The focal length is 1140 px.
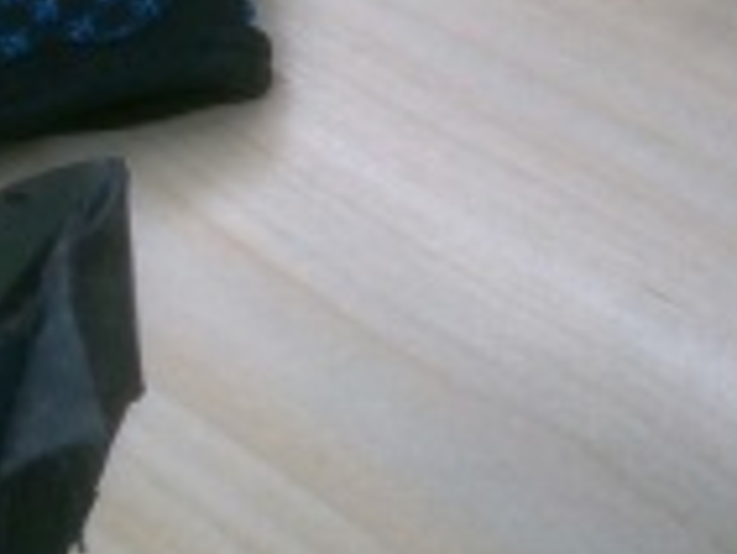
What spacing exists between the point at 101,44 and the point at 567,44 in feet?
0.21

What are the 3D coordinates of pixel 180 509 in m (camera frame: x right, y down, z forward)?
(-0.022, 0.027, 0.140)

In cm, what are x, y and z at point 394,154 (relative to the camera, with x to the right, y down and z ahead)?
(0.4, -1.7, 15.5)

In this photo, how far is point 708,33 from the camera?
0.15 meters

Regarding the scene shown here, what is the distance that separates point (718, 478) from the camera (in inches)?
5.16

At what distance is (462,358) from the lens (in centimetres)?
14.2

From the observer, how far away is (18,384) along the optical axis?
3.00 inches

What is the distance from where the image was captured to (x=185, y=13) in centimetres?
15.5

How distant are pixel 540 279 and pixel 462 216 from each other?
0.045 ft

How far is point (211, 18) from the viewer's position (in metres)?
0.15

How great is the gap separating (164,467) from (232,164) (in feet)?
0.14

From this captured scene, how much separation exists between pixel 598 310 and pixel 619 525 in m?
0.03

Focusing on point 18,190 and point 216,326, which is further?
point 216,326

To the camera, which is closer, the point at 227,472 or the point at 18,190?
the point at 18,190

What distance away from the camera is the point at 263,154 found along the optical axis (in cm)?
15.8

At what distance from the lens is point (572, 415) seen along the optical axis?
0.14 metres

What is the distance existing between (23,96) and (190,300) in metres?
0.04

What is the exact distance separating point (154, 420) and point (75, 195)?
0.197 ft

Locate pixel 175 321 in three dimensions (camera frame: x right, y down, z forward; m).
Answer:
(-0.025, 0.005, 0.150)

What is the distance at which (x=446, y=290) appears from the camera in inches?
5.73
